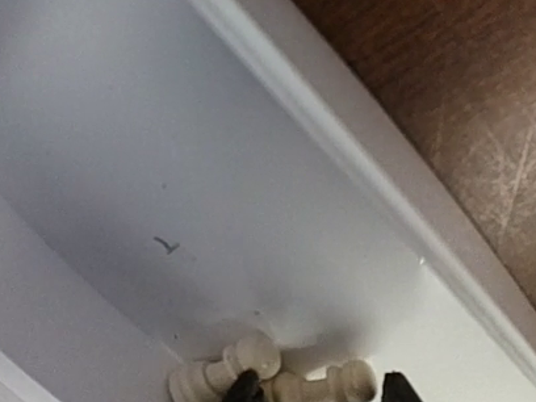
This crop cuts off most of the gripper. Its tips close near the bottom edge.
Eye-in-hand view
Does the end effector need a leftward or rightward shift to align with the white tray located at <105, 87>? left
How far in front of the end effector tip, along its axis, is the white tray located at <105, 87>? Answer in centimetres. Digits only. 1.5
